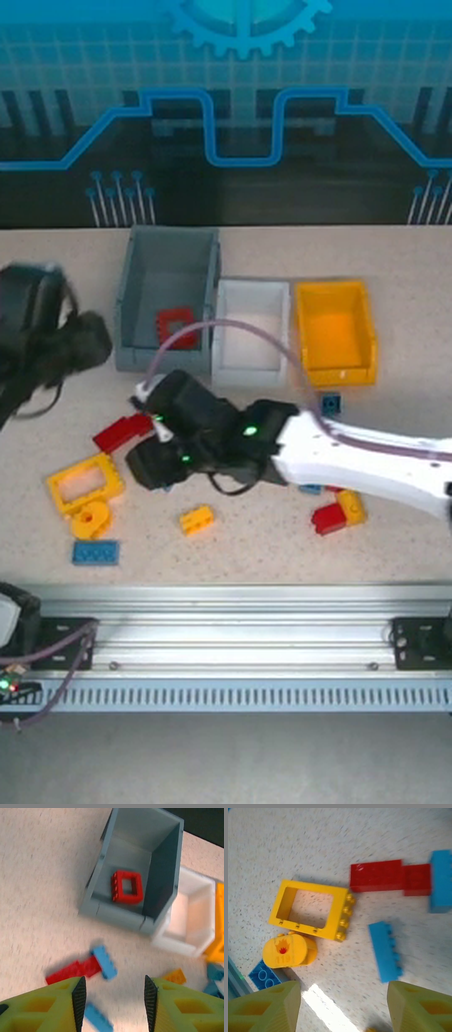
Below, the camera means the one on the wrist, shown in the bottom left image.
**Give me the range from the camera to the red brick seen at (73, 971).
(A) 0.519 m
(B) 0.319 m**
B

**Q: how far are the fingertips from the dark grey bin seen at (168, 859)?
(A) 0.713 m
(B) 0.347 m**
B

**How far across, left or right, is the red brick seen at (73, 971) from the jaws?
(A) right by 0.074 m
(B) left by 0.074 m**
B

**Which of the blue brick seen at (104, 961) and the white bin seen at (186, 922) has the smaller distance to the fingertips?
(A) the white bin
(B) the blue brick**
B

